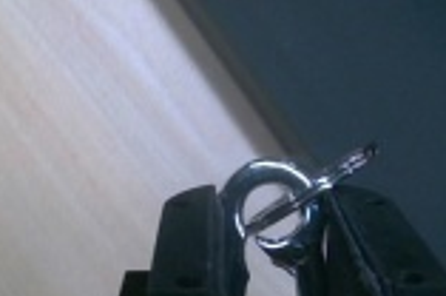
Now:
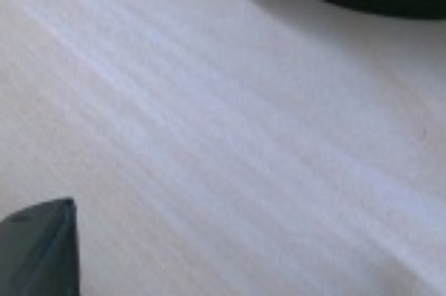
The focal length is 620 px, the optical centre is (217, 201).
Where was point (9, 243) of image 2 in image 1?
on the gripper
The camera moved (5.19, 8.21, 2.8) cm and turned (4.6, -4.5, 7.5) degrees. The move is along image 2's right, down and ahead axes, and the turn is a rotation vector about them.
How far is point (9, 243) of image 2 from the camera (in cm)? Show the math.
In image 1: it moves with the camera, so can't triangulate
Depth ≈ 8.4 cm
